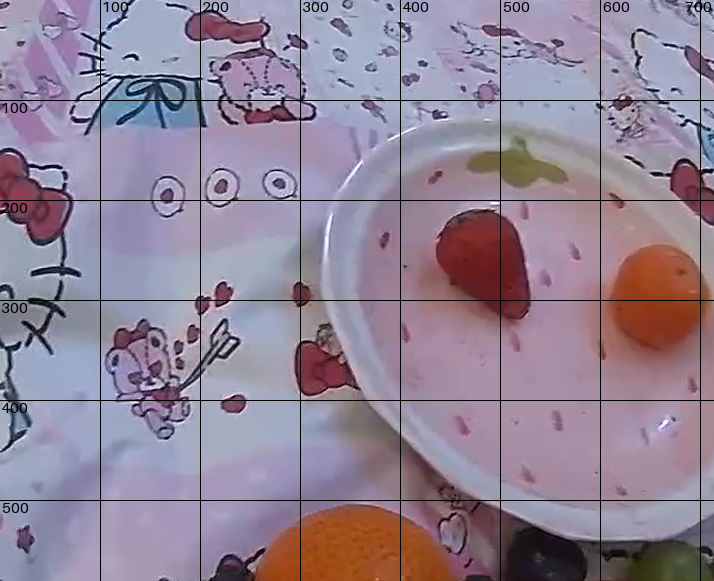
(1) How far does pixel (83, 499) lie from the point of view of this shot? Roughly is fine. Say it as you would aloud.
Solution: Seventeen centimetres.
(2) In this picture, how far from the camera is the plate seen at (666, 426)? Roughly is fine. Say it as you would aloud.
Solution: Twenty-four centimetres.
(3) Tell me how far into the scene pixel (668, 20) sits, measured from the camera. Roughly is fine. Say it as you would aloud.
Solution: Forty-three centimetres.
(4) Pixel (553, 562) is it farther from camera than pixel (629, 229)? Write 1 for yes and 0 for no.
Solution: 0
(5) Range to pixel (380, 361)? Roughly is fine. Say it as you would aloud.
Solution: Twenty-two centimetres.
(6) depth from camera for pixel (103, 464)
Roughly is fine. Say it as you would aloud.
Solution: Eighteen centimetres.
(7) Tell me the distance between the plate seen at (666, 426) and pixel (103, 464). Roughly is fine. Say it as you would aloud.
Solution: Twenty-two centimetres.
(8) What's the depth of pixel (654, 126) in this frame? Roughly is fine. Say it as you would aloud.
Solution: Thirty-two centimetres.
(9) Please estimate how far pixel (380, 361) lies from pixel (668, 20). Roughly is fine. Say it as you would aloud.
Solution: Forty centimetres.
